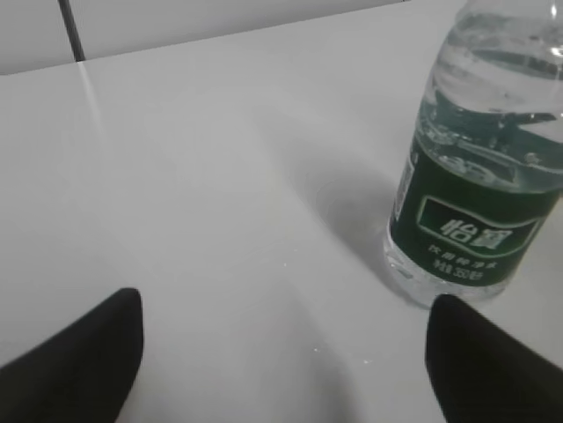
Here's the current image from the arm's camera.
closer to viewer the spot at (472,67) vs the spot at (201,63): the spot at (472,67)
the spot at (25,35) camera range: 34.5 centimeters
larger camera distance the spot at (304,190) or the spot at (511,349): the spot at (304,190)
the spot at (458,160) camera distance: 14.0 centimeters
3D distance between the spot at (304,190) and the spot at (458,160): 11.6 centimeters
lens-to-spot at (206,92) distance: 32.2 centimeters
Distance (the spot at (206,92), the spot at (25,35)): 15.6 centimeters
